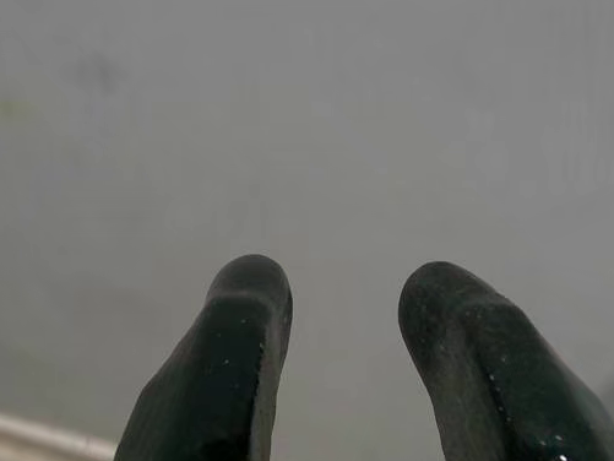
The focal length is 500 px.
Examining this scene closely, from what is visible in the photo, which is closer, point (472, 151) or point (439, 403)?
point (439, 403)

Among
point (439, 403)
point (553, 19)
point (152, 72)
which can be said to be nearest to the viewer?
point (439, 403)

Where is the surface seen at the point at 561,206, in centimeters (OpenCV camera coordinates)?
(12.7, -1.2, 24.5)

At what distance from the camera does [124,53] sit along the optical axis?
0.251 m

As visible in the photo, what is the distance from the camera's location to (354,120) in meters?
0.245

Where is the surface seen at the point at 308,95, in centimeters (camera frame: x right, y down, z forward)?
(0.1, -6.5, 24.2)

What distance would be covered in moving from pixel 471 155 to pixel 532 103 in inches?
1.42

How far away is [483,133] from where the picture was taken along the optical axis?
0.232 m

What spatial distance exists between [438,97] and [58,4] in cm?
18.6

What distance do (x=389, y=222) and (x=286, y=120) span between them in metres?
0.081

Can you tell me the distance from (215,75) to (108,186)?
4.70 inches

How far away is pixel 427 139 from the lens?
241 millimetres

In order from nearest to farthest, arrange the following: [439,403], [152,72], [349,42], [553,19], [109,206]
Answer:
[439,403] < [553,19] < [349,42] < [152,72] < [109,206]

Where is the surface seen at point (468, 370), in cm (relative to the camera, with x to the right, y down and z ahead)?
(2.3, 2.0, 7.0)

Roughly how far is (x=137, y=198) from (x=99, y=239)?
2.45 inches

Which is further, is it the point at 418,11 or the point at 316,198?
the point at 316,198

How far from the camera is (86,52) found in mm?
256

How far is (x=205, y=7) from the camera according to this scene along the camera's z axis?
0.224 m

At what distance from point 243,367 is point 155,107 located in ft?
0.767

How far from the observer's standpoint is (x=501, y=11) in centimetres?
19.5

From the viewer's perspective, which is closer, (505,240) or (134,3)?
(134,3)

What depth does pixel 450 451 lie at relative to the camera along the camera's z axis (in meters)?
0.081

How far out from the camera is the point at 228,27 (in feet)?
0.749
